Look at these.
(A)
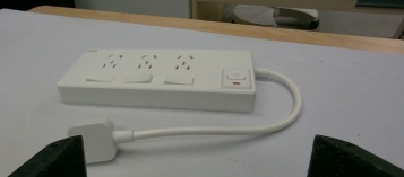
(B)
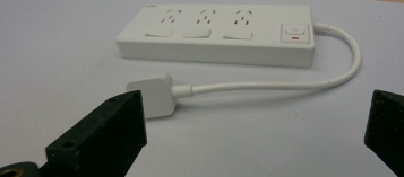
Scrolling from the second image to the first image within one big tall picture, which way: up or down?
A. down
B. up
B.
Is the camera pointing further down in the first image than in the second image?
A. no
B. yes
A.
